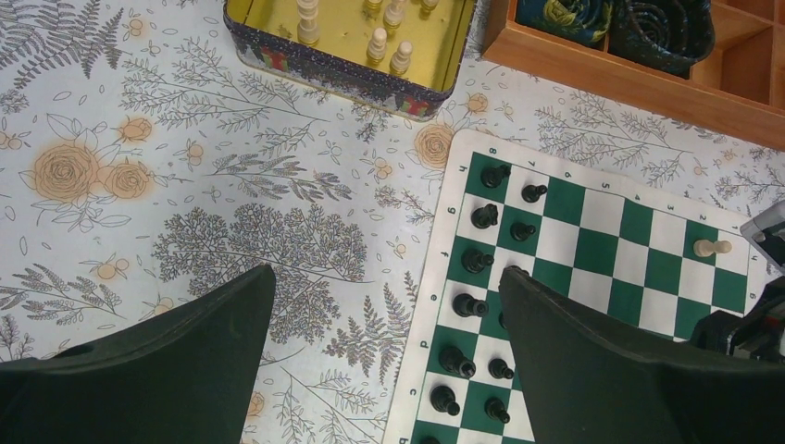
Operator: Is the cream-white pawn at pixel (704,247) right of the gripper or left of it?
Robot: right
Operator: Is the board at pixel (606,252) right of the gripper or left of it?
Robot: right
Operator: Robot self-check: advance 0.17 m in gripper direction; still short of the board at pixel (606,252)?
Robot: No.
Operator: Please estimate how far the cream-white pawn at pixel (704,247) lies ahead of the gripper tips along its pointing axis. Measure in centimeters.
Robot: 13.8
